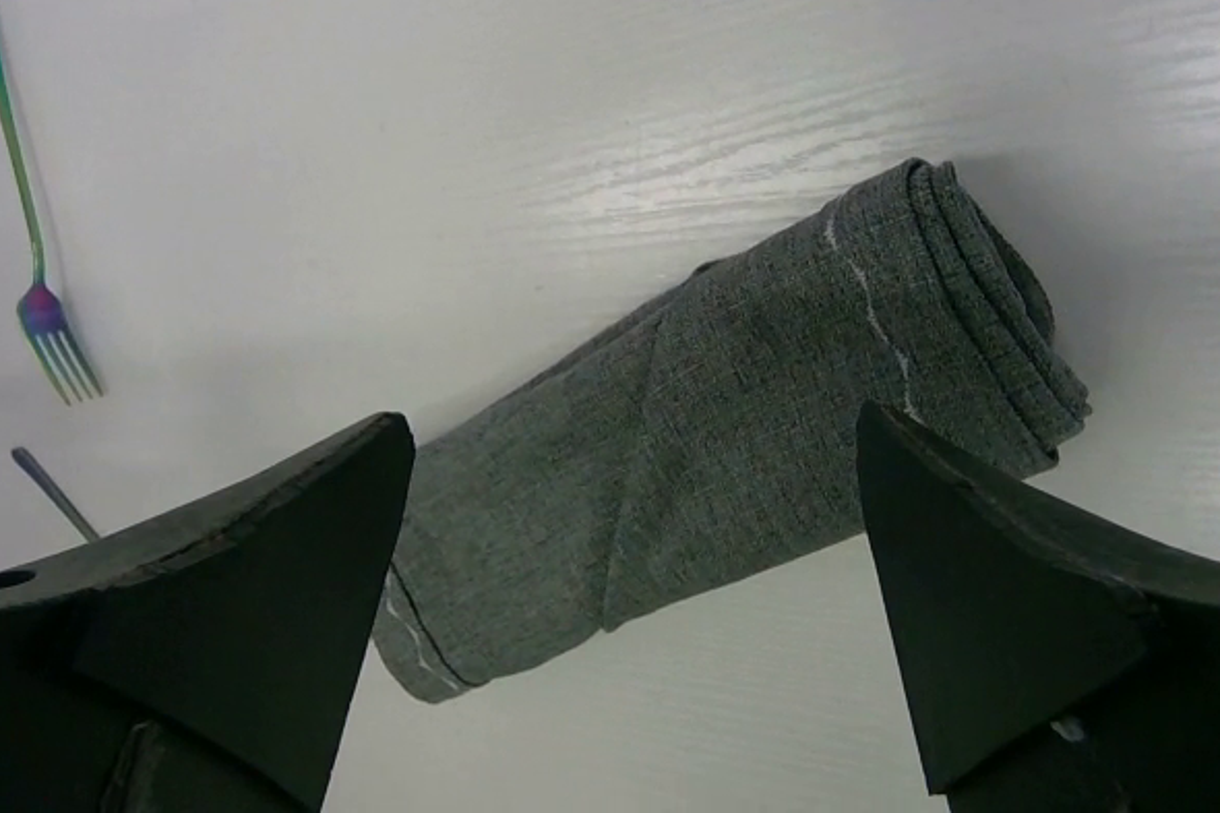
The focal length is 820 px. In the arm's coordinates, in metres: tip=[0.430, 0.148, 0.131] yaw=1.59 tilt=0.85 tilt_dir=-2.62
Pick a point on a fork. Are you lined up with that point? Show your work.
Fork: pixel (46, 327)
Spot straight below the gripper: (775, 358)
Gap right in the picture ≈ -0.393 m
Gap up in the picture ≈ -0.019 m (measured in the arm's xy plane; from this camera angle, the point appears above the landing spot)
Picture right, in the arm's axes = (cos(yaw), sin(yaw)) = (cos(1.59), sin(1.59)) = (-0.019, 1.000)
Picture up, in the arm's axes = (-sin(yaw), cos(yaw)) = (-1.000, -0.019)
Move = gap right × picture right + gap up × picture up = -0.393 × (-0.019, 1.000) + (-0.019) × (-1.000, -0.019) = (0.026, -0.393) m
Goal = tip + move = (0.430, 0.148) + (0.026, -0.393) = (0.456, -0.245) m
Length of the move = √(0.026² + (-0.393)²) = 0.394 m
Lined up (within 0.02 m)? 0.394 ≥ 0.02, so no
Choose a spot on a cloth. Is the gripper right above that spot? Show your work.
Cloth: pixel (677, 460)
Spot straight below the gripper: (775, 358)
Gap right in the picture ≈ -0.030 m
Gap up in the picture ≈ -0.031 m
Picture right, in the arm's axes = (cos(yaw), sin(yaw)) = (cos(1.59), sin(1.59)) = (-0.019, 1.000)
Picture up, in the arm's axes = (-sin(yaw), cos(yaw)) = (-1.000, -0.019)
Move = gap right × picture right + gap up × picture up = -0.030 × (-0.019, 1.000) + (-0.031) × (-1.000, -0.019) = (0.032, -0.029) m
Goal = tip + move = (0.430, 0.148) + (0.032, -0.029) = (0.462, 0.119) m
Length of the move = √(0.032² + (-0.029)²) = 0.043 m
Lined up (within 0.02 m)? 0.043 ≥ 0.02, so no
